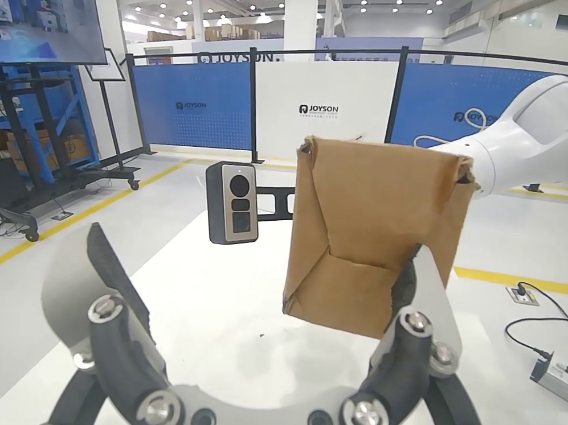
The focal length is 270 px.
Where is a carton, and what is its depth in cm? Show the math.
Location: (376, 233)
Opposite edges: (291, 232), (456, 249)
Apparent size = sqrt((456 - 291)^2 + (249 - 232)^2) = 166 px
Physical size: about 7.3 cm
Distance from the camera = focal length * physical size / apparent size = 270 * 7.3 / 166 = 11.9 cm
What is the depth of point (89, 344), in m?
0.081
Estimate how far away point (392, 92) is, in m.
2.455
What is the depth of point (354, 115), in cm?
265.3
